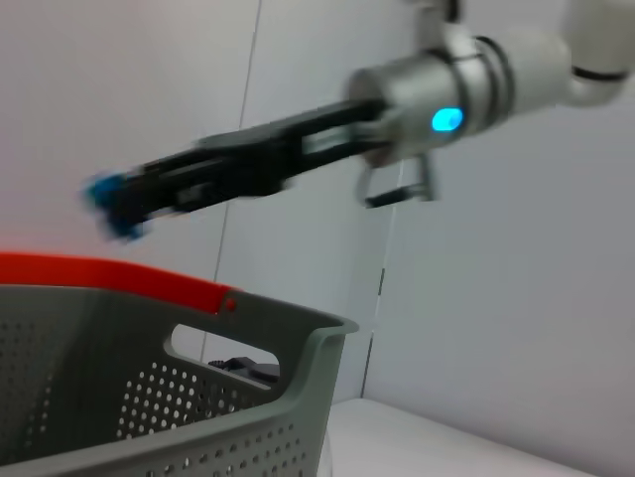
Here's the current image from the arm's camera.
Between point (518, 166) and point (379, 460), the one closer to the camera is point (379, 460).
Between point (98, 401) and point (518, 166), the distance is 64.8 centimeters.
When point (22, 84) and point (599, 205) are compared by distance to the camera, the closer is point (22, 84).
